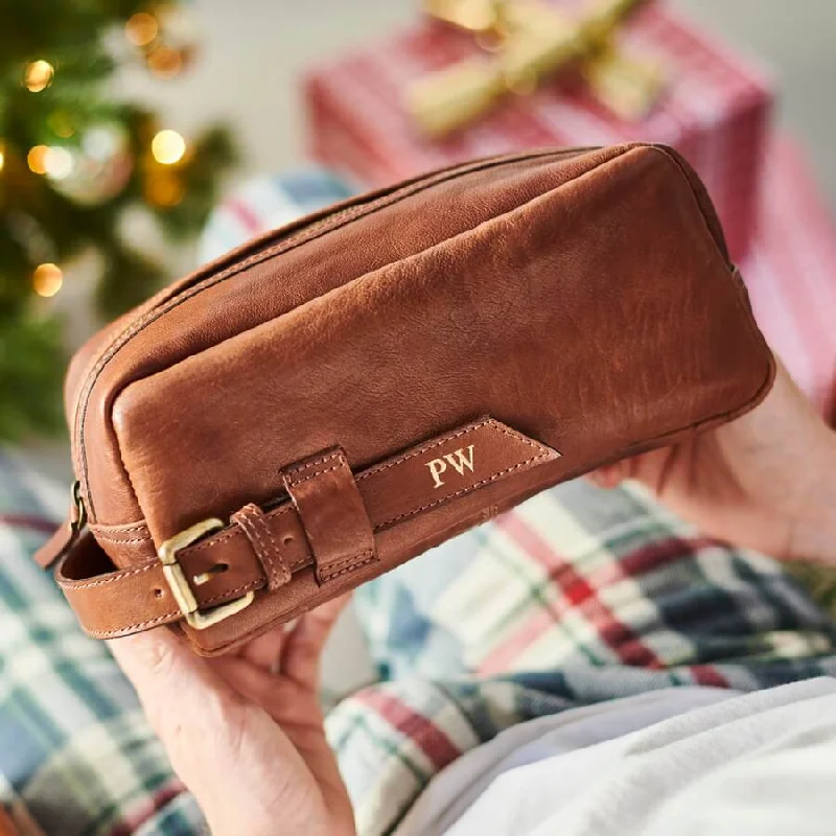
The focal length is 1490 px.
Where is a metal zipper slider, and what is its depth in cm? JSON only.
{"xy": [65, 531], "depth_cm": 53.5}
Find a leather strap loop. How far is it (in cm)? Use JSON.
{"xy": [298, 531], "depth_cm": 49.9}
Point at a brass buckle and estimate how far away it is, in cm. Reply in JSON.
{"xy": [184, 584], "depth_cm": 48.5}
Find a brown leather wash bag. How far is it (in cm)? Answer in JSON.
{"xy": [395, 385], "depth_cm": 50.3}
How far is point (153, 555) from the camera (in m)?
0.495
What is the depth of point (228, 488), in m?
0.492
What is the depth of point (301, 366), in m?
0.489
